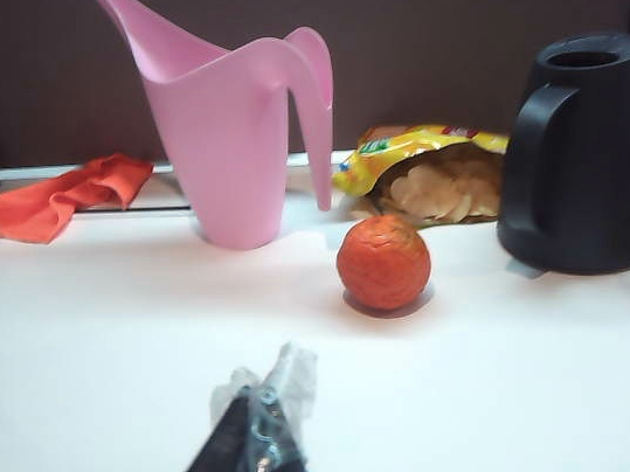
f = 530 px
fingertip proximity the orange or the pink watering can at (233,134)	the orange
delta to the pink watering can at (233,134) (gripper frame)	2.6 inches left, 5.0 inches down, 14.7 inches forward
